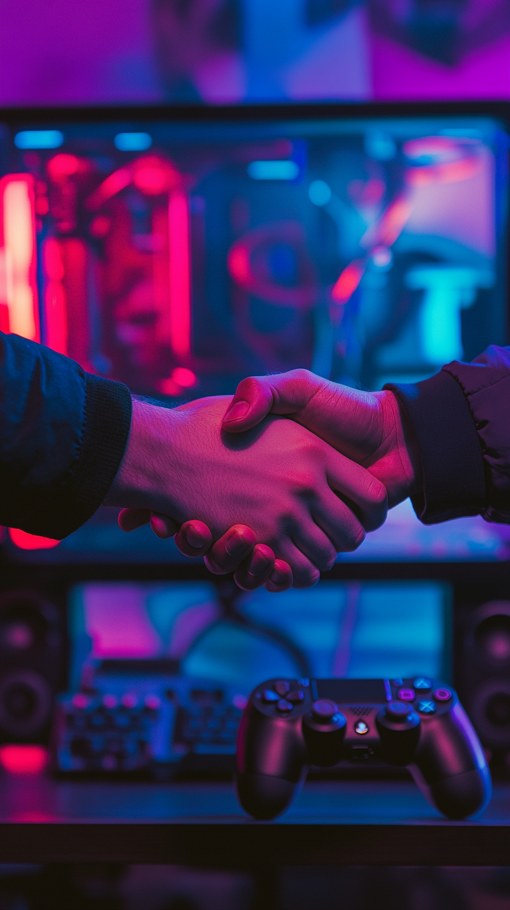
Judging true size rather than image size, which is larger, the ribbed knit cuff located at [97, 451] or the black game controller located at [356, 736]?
The black game controller
